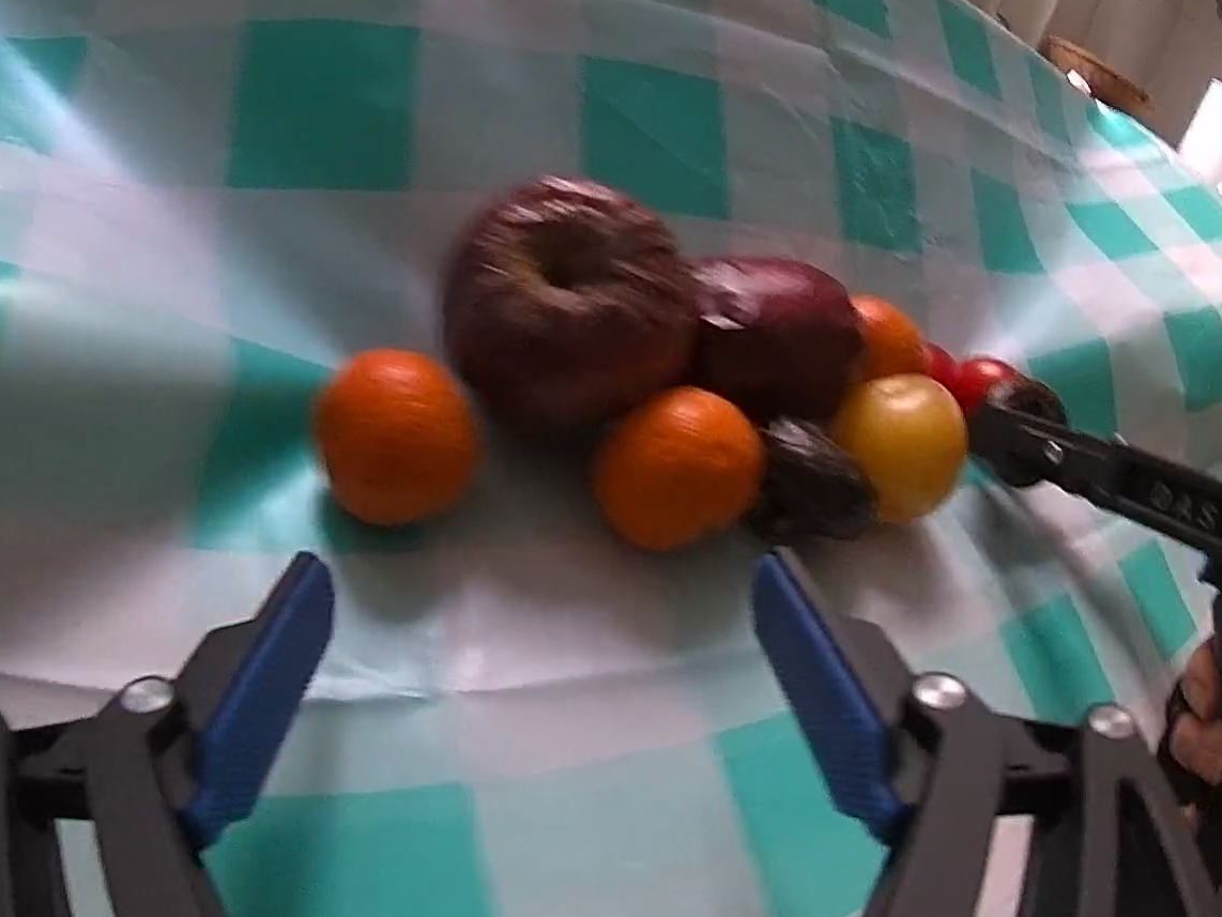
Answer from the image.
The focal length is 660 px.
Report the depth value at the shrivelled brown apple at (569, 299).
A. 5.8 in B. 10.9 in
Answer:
A.
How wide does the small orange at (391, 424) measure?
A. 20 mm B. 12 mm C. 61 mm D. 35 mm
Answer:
D.
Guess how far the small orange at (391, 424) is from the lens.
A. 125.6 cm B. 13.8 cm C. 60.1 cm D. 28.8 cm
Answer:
B.
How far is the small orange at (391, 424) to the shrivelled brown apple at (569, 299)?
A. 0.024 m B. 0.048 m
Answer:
B.
